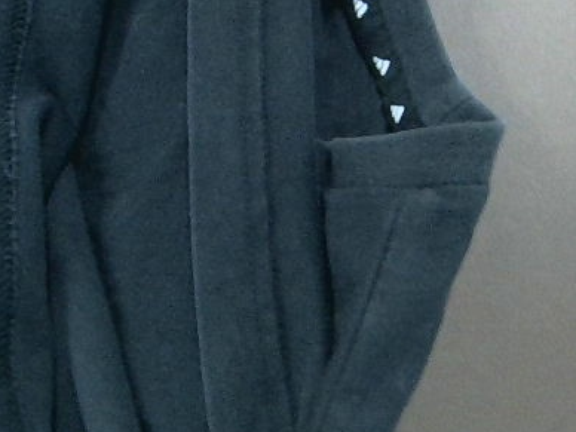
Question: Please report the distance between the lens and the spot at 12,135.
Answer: 18.0 centimeters.

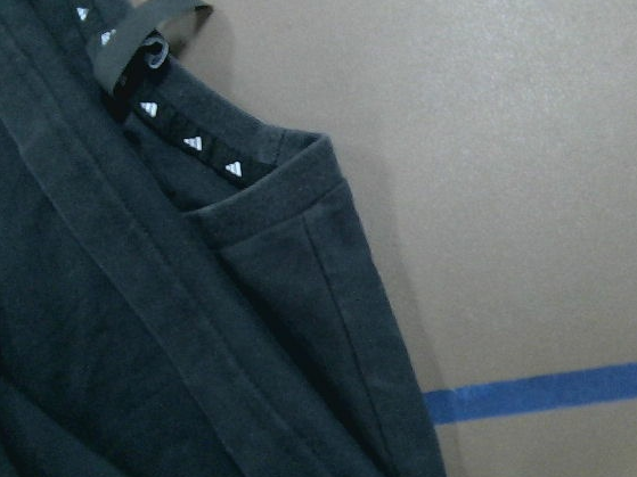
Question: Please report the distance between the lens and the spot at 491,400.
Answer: 15.9 centimeters.

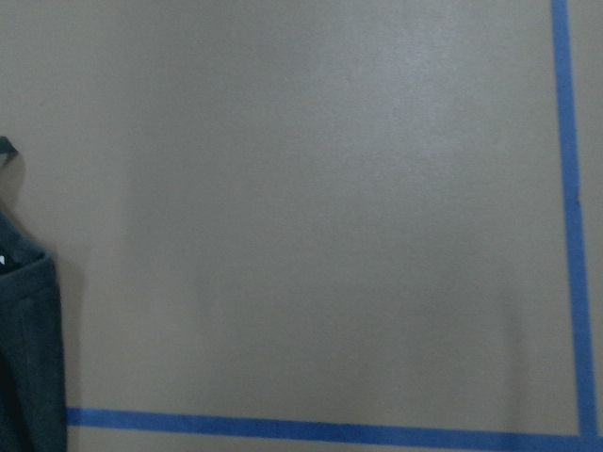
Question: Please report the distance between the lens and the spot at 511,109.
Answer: 25.4 centimeters.

